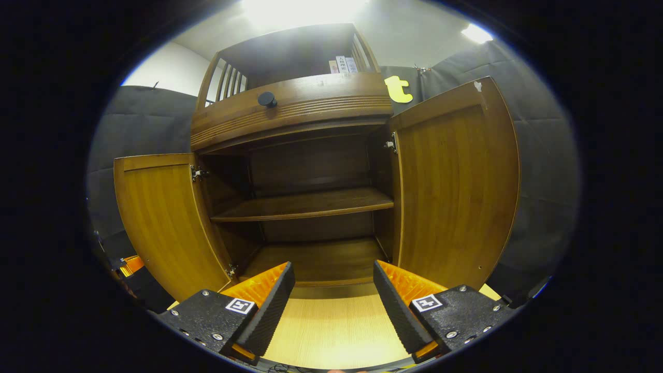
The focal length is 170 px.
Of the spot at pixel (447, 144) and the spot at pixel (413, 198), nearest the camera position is the spot at pixel (447, 144).
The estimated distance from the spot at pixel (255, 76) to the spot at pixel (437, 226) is 95.5 centimetres.
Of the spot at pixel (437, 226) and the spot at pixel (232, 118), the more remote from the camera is the spot at pixel (232, 118).
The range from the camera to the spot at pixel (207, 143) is 32.6 centimetres.
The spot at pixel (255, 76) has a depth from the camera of 56.0 centimetres.
